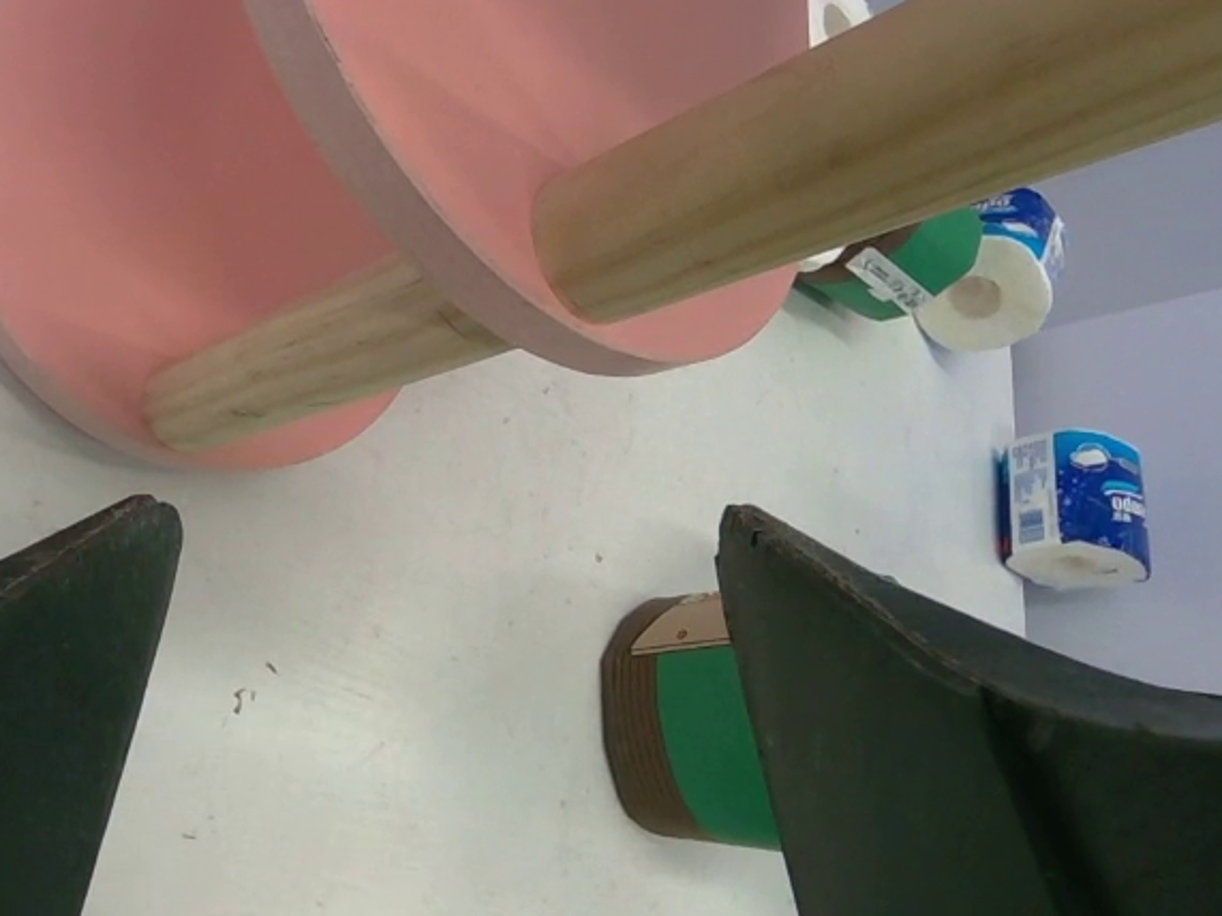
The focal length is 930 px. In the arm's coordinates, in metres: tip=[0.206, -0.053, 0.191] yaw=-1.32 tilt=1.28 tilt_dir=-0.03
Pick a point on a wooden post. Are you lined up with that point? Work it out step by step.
Wooden post: at (1188, 5)
Going straight down, the gripper lands at: (44, 593)
Error right in the image ≈ 0.019 m
Error up in the image ≈ 0.047 m
Image right, in the arm's axes = (cos(yaw), sin(yaw)) = (cos(-1.32), sin(-1.32)) = (0.248, -0.969)
Image up, in the arm's axes = (-sin(yaw), cos(yaw)) = (0.969, 0.248)
Move = error right * image right + error up * image up = 0.019 * (0.248, -0.969) + 0.047 * (0.969, 0.248) = (0.050, -0.007) m
New position = tip + move = (0.206, -0.053) + (0.050, -0.007) = (0.256, -0.060) m
Length of the move = sqrt(0.050^2 + (-0.007)^2) = 0.050 m
Lined up (within 0.02 m)? 0.050 >= 0.02, so no
